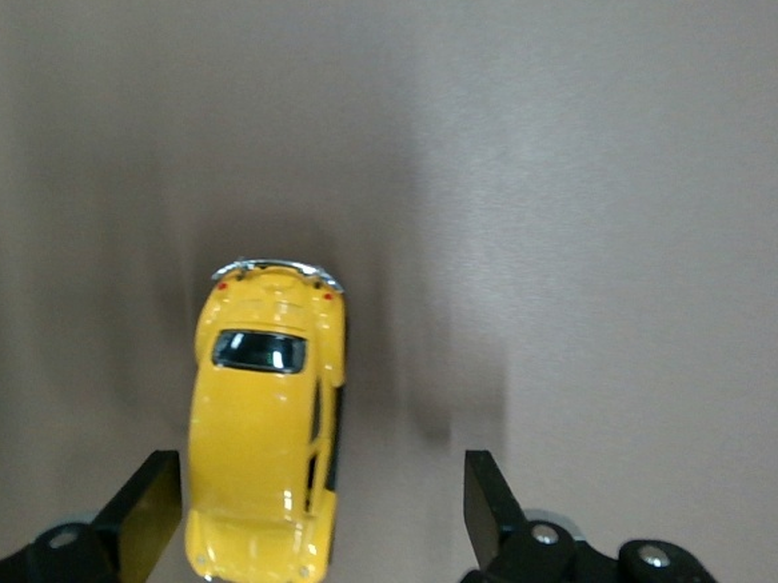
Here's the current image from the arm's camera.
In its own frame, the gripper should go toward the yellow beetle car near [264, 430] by 1.3 cm to the left and 2.3 cm up.
